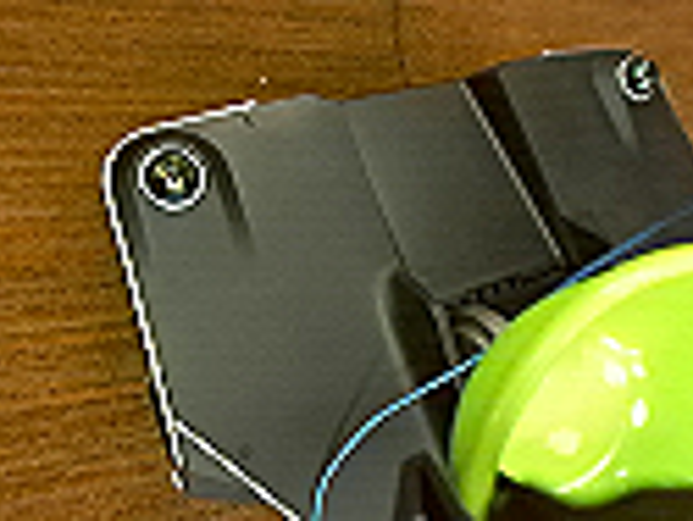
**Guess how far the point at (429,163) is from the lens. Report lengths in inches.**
Maybe 21.3 inches.

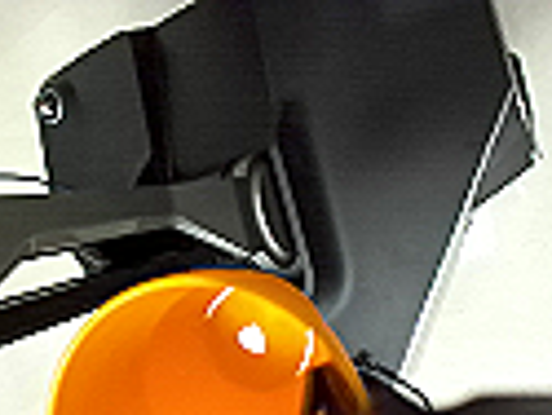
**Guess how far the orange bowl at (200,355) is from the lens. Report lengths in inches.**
Maybe 7.1 inches.

